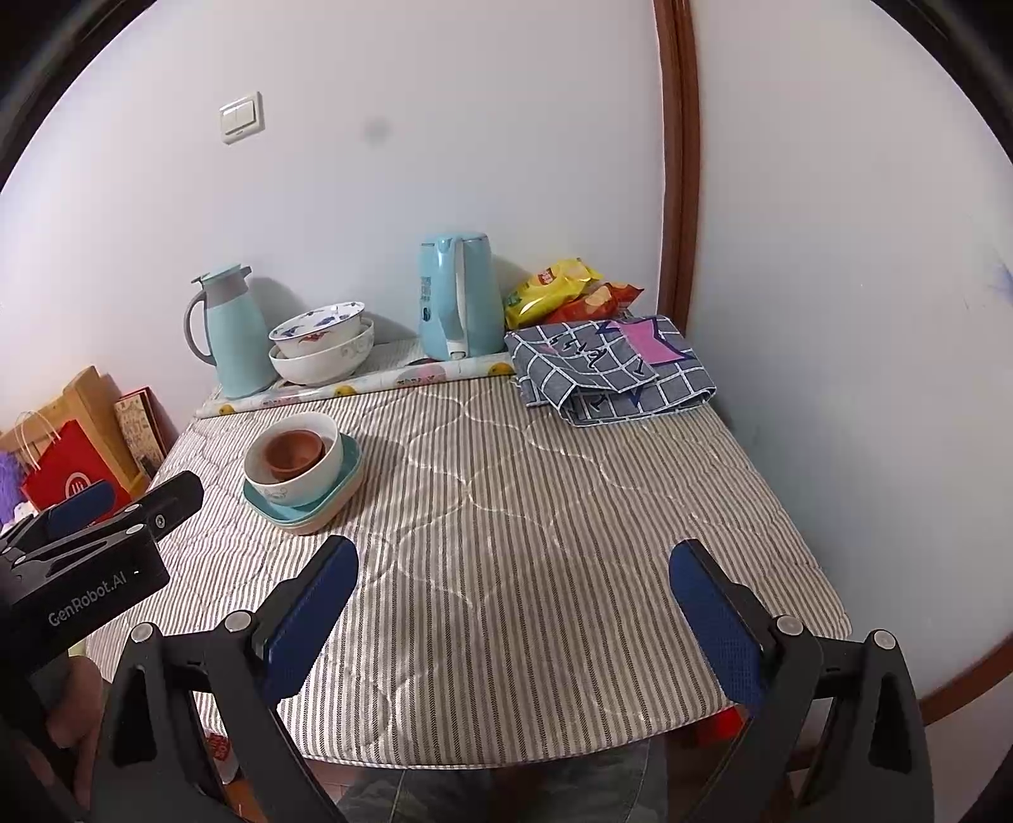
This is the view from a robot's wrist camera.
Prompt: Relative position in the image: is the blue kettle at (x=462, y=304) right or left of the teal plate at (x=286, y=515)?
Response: right

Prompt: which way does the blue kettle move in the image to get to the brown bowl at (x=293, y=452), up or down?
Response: down

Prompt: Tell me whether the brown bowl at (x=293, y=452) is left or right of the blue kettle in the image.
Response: left

